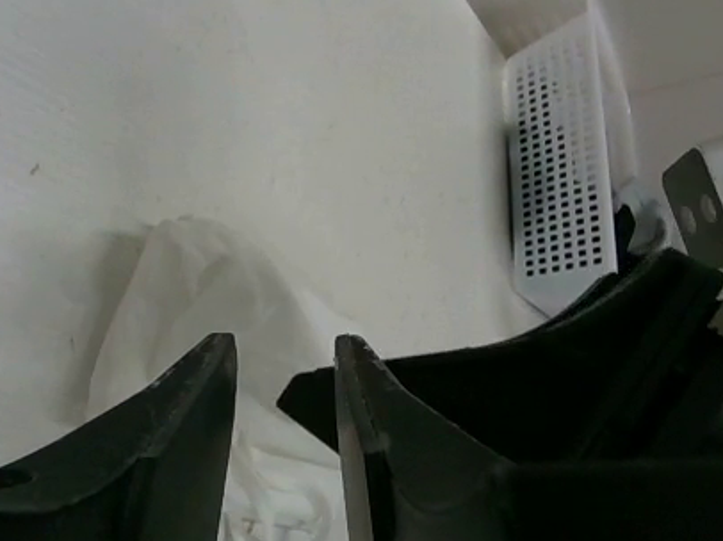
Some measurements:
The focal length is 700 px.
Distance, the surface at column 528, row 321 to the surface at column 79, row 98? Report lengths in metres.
0.581 m
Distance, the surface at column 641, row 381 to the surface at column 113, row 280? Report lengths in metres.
0.190 m
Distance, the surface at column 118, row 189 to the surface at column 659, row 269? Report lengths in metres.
0.199 m
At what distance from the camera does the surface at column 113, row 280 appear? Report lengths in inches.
10.5 in
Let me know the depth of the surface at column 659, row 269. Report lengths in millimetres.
193 mm
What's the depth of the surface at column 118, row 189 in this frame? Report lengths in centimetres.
27.4 cm
